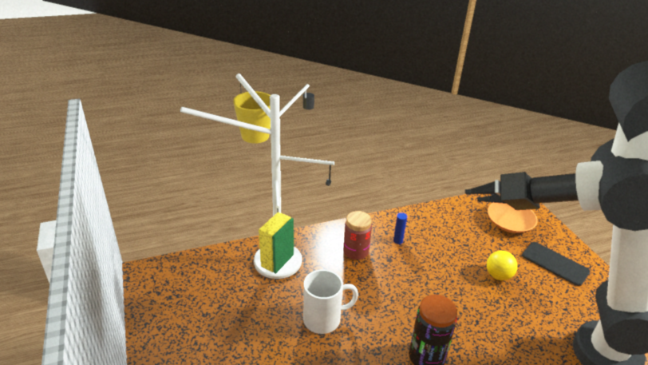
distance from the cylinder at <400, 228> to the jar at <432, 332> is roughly 0.38 m
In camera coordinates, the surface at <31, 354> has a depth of 1.94 m.
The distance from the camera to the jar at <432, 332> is 0.96 m.
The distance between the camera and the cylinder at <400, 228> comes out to 1.30 m.
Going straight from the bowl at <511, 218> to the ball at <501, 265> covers 0.27 m.
